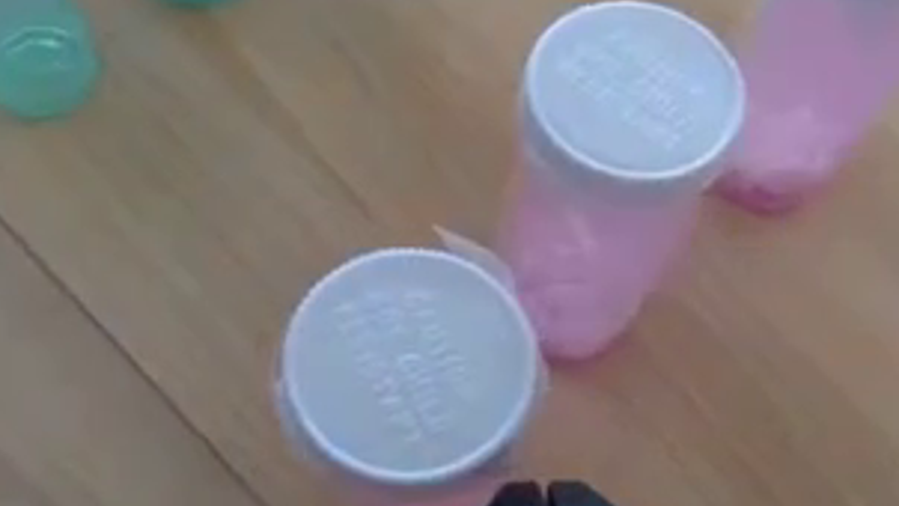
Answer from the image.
(1) Measure the width of the white cap @ (409,349) from the image. In centimetres, please. Round it.
Solution: 3 cm
